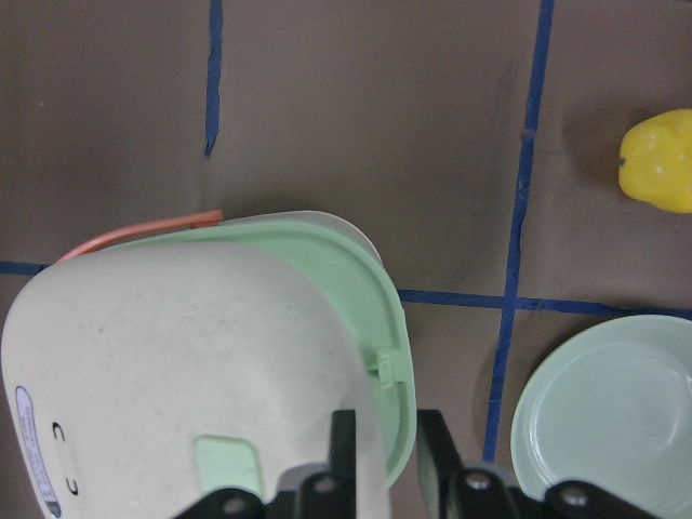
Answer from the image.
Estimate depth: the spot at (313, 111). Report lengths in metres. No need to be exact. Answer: 0.38 metres
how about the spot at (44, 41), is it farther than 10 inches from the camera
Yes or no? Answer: yes
